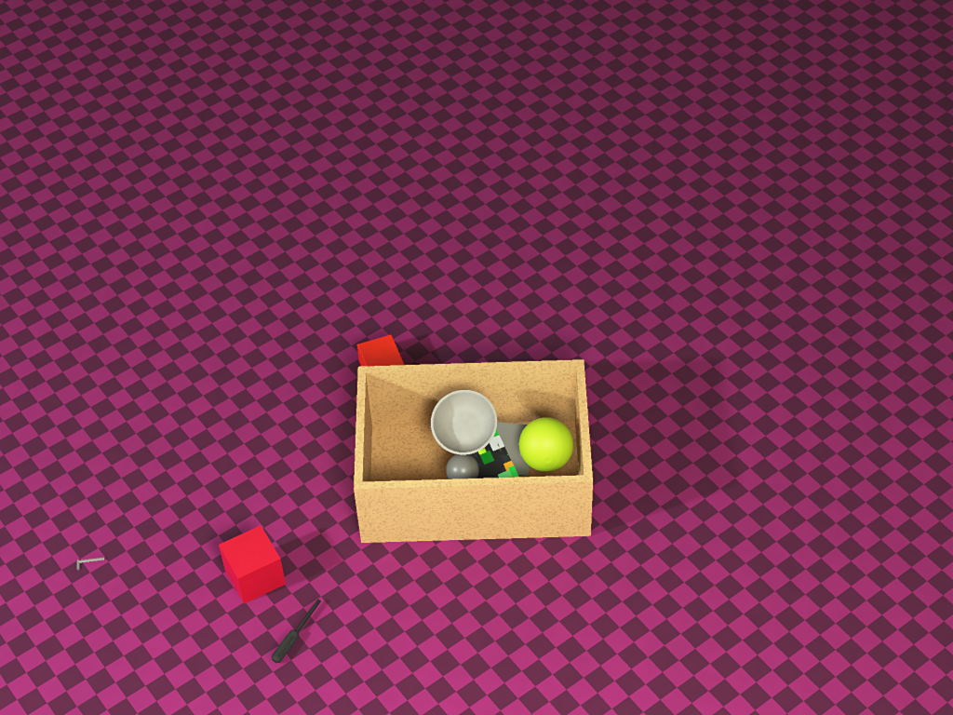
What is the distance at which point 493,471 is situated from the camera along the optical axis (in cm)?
226.3

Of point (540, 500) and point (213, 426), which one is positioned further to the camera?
point (213, 426)

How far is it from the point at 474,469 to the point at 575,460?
174 millimetres

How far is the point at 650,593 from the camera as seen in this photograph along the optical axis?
2.206 metres

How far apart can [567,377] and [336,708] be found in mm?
534

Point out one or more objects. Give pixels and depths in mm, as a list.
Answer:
- screwdriver (291, 637): 2162 mm
- bowl (463, 422): 2274 mm

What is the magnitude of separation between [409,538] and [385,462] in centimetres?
13.2

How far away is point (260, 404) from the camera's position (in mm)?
2422

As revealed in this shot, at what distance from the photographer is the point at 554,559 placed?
2.243 metres

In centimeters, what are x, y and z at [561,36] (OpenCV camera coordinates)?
(14.3, -53.9, 291.7)

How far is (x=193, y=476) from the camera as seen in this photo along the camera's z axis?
7.694 feet

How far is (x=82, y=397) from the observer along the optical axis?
8.004 ft

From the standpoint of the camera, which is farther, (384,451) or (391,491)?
(384,451)

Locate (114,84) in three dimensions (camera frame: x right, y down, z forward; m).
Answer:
(-0.598, -0.452, 2.869)

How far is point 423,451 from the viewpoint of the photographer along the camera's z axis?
2.358 m

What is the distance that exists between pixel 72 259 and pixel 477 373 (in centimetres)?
70.6

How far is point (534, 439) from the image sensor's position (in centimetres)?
223.0
